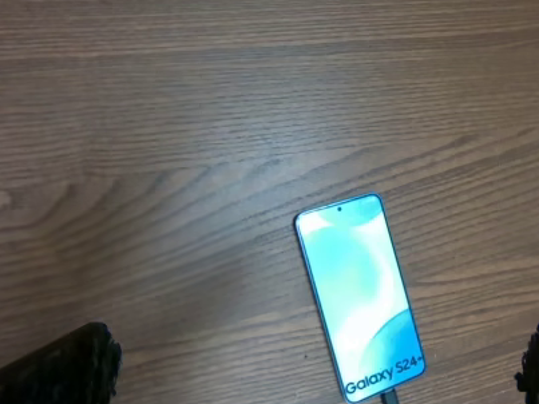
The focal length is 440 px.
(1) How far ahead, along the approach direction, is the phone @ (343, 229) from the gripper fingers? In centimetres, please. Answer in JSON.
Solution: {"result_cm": 23.3}
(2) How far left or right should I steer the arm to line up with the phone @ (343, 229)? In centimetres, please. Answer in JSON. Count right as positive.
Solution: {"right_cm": 1.3}
